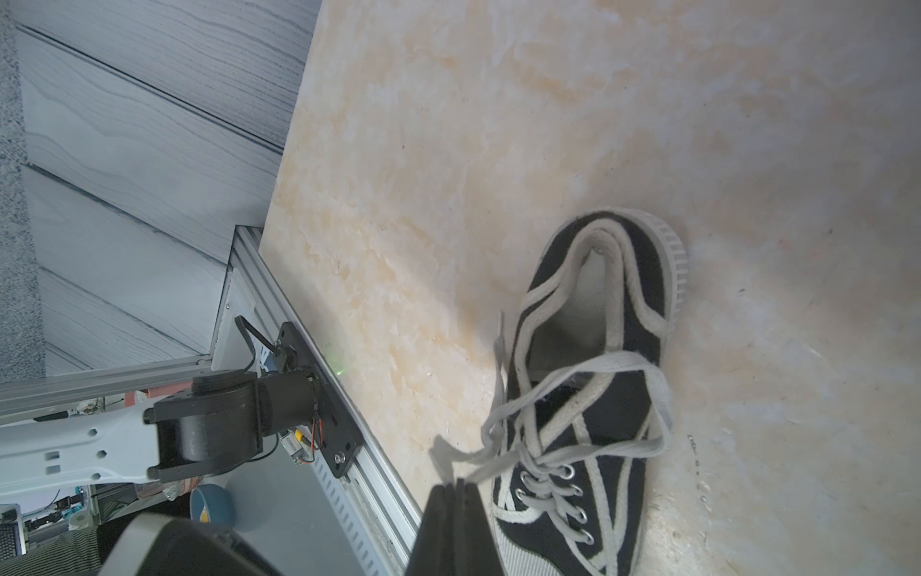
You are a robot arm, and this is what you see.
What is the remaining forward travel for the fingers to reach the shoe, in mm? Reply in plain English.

Still 50 millimeters.

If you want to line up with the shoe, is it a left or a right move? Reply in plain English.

The shoe? right.

